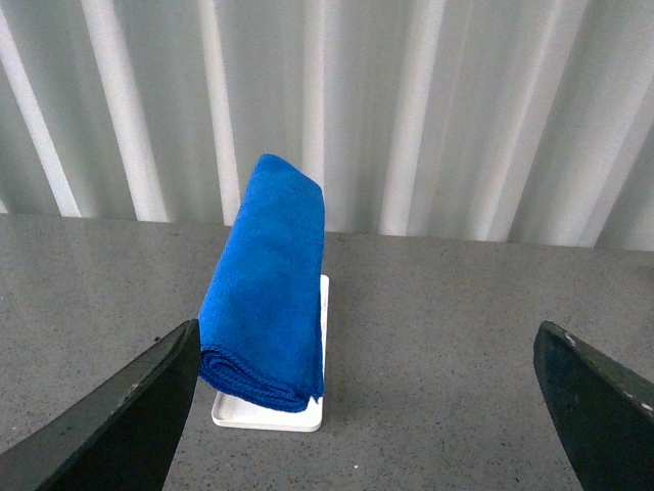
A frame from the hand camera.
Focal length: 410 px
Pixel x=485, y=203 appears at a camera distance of 68.1cm.
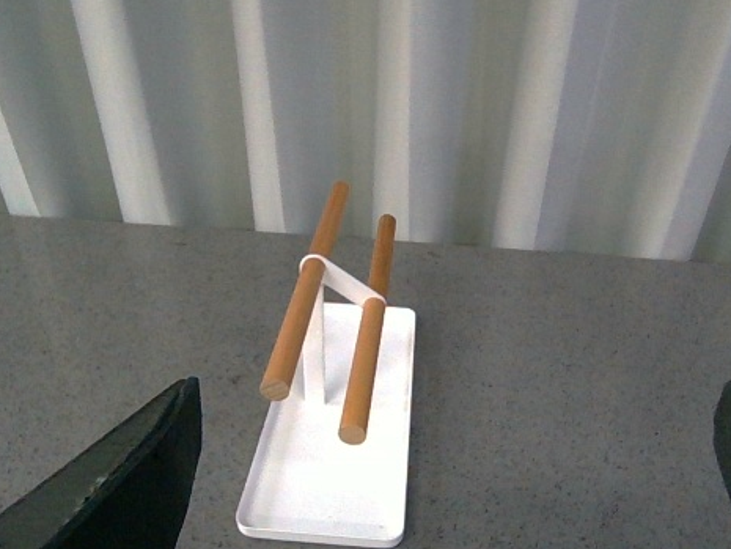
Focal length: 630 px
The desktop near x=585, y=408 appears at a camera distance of 48.9cm.
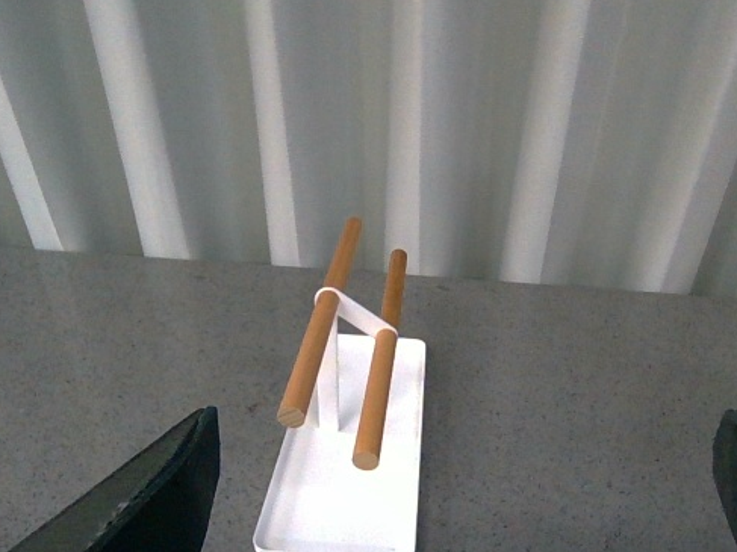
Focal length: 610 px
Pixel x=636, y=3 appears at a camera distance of 55.5cm.
